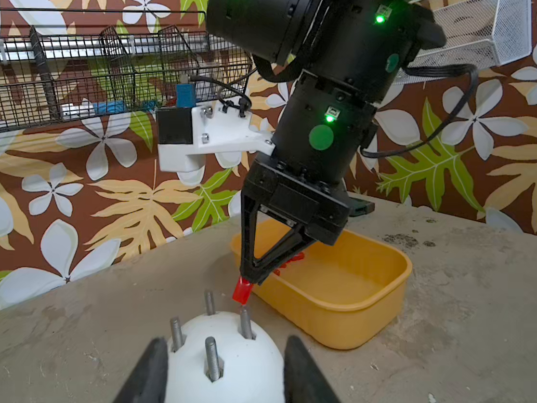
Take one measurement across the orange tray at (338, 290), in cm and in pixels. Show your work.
Physical size ≈ 16.7 cm
Edges: (297, 326), (391, 247)
Size in the image = √((391 - 297)² + (326 - 247)²) = 123 px
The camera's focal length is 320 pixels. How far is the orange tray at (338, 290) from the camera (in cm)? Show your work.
Distance = focal length · physical size / size in the image = 320 · 16.7 / 123 = 43.4 cm
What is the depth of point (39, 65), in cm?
50.4
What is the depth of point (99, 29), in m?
0.60
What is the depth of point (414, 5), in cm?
18.9
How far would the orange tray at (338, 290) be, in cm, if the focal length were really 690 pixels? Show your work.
Distance = focal length · physical size / size in the image = 690 · 16.7 / 123 = 93.7 cm
